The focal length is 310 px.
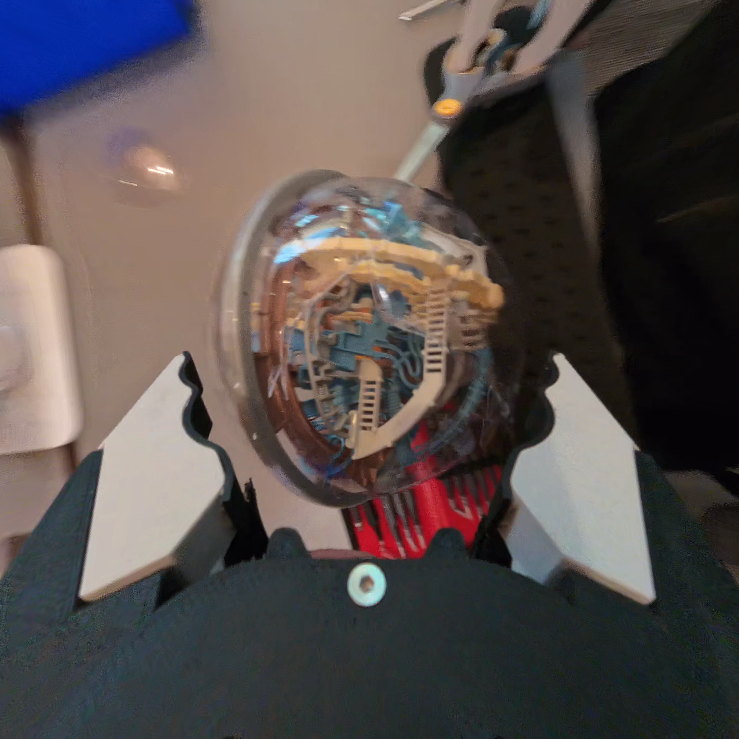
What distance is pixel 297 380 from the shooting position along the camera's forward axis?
14.1 centimetres

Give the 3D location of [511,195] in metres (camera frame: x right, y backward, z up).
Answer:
(0.128, -0.280, 0.157)

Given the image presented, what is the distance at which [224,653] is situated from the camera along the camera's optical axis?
42 millimetres

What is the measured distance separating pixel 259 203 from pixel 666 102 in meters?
0.282

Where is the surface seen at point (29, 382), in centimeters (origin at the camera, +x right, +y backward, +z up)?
(-38.3, -34.9, -1.5)

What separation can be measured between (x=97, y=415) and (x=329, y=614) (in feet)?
1.395

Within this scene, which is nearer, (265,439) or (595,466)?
(595,466)

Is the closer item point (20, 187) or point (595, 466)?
point (595, 466)

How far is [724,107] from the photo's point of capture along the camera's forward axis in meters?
0.178

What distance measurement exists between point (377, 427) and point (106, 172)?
0.426 metres

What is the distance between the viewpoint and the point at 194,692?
0.129 feet

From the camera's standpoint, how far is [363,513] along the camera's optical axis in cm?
31.8

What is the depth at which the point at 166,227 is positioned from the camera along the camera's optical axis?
33.5 cm

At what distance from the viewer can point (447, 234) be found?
0.164 meters

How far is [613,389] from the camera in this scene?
27.6 cm

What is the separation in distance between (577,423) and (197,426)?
0.109 meters

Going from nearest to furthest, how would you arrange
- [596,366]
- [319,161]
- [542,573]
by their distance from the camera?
[542,573]
[596,366]
[319,161]

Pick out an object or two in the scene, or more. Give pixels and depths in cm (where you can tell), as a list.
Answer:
- black dotted fabric [520, 239]: 28.1 cm
- white block [32, 348]: 34.8 cm
- pale desk [300, 100]: 31.7 cm
- clear maze ball [360, 340]
- small clear dome [147, 172]
